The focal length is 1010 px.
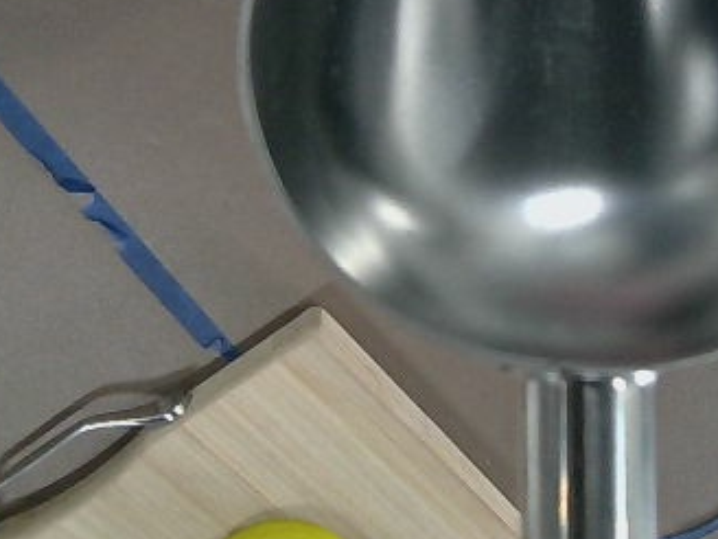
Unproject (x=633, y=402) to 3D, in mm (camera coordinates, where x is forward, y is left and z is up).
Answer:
(120, -33, -16)

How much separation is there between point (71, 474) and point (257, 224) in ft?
0.428

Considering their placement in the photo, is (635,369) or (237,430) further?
(237,430)

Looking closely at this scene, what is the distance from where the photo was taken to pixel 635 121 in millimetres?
129

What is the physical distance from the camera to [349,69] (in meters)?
0.137

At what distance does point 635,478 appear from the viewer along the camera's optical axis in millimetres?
120

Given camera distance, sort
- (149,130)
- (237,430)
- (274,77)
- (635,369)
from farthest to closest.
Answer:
(237,430) > (149,130) > (274,77) > (635,369)

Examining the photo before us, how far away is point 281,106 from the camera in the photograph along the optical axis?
14.3 centimetres

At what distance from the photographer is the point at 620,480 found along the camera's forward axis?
0.119 m

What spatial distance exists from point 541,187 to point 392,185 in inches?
0.79

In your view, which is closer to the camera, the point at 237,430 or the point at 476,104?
the point at 476,104

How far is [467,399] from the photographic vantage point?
0.405 metres

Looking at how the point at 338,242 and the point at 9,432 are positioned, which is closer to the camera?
the point at 338,242

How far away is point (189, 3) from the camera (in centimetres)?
32.8

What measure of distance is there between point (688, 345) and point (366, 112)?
0.172 ft

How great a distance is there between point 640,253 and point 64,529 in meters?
0.336

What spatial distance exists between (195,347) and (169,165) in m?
0.074

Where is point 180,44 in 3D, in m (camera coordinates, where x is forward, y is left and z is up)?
(0.334, 0.057, 0.073)

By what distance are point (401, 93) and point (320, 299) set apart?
0.251 metres

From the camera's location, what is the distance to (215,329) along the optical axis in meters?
0.388

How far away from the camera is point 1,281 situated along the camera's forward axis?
37.8 cm

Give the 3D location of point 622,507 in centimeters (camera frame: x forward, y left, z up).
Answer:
(11.9, -3.1, -2.8)

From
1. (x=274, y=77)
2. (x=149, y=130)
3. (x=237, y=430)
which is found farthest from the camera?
(x=237, y=430)
